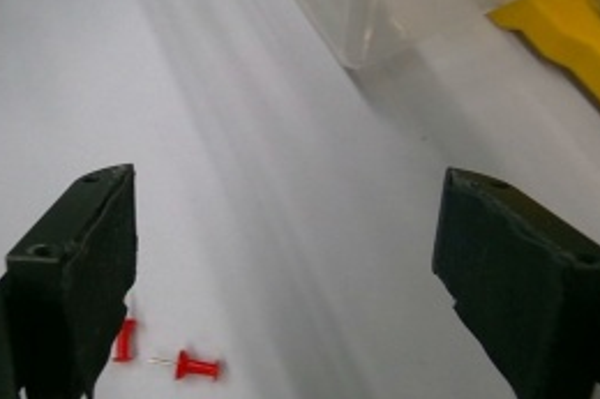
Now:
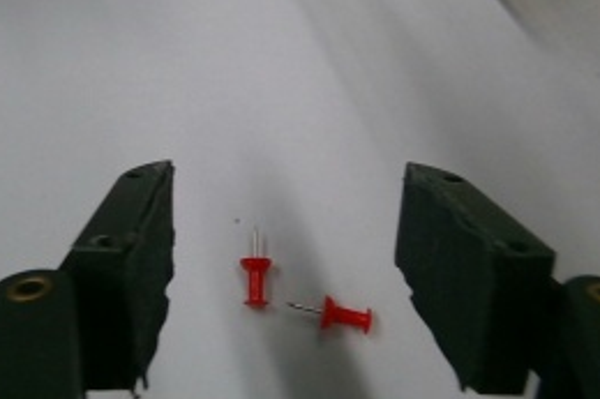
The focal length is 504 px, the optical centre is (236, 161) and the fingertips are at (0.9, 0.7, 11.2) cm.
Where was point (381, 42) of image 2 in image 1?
[244, 112]
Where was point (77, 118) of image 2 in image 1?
out of view
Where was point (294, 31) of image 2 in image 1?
[169, 103]
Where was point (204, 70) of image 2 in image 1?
[88, 142]
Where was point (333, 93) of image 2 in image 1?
[199, 161]
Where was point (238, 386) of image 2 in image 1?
out of view
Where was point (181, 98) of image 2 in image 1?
[66, 170]
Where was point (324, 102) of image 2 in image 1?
[191, 170]
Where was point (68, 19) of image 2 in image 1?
out of view
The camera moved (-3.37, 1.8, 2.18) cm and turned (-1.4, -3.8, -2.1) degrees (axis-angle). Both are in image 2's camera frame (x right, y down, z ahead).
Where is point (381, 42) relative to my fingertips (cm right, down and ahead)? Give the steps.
In image 1: (244, 112)
Lens distortion: small
Corrected for the turn = (244, 112) rotated by (1.4, 3.8, 2.1) degrees = (280, 100)
Parallax in x = 280 - 381 = -101 px
Pixels from centre = 280 - 236 = 44 px
Depth = (focal length × move right - pixels from centre × move ahead) / parallax = (504 × (-3.37) - 44 × 2.18) / (-101) = (-1698.48 - 95.92) / (-101) = -1794.4 / (-101) = 17.8 cm
Right of the camera = (x - centre x) × depth / focal length = (381 - 236) × 17.8 / 504 = 5.1 cm
Down from the camera = (y - centre y) × depth / focal length = (42 - 161) × 17.8 / 504 = -4.2 cm
From the fingertips = (right, down, depth) - fingertips = (5.1, -4.2, 17.8) - (0.9, 0.7, 11.2) = (4.2, -4.9, 6.6) cm
If I closed now, would that point be between the fingertips? no
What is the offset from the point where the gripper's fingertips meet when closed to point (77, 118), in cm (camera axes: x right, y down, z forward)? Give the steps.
In image 1: out of view, so can't triangulate
Depth by eye ≈ 17.9 cm
Right of the camera = (x - centre x) × depth / focal length = (77 - 236) × 17.9 / 504 = -5.6 cm
Down from the camera = (y - centre y) × depth / focal length = (118 - 161) × 17.9 / 504 = -1.5 cm
From the fingertips = (right, down, depth) - fingertips = (-5.6, -1.5, 17.9) - (0.9, 0.7, 11.2) = (-6.5, -2.2, 6.7) cm
If I closed now, would that point be between the fingertips? no
